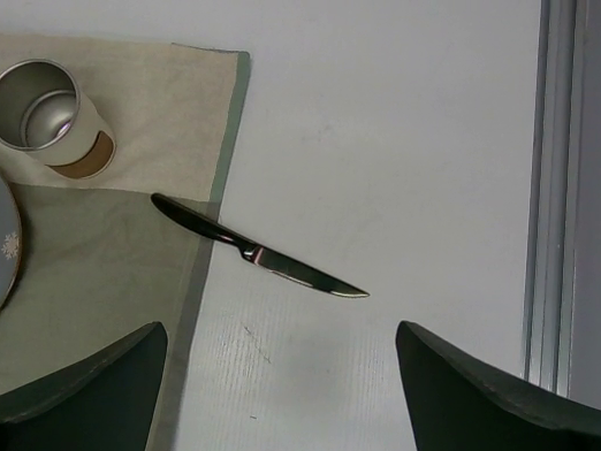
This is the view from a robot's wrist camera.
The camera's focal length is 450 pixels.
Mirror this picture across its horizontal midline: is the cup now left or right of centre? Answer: left
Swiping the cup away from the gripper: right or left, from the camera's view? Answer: left
